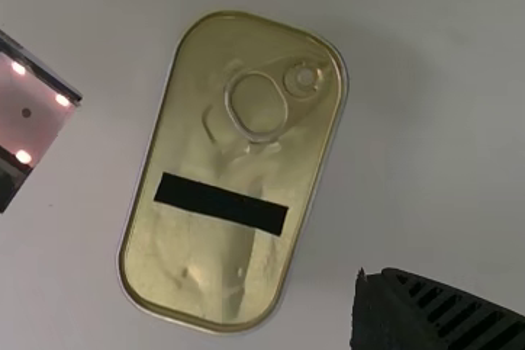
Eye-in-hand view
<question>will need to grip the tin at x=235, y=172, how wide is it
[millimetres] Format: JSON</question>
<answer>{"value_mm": 55}</answer>
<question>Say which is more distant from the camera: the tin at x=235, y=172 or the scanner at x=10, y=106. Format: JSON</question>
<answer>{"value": "scanner"}</answer>
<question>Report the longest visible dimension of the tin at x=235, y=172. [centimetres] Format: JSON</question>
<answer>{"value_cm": 10.0}</answer>
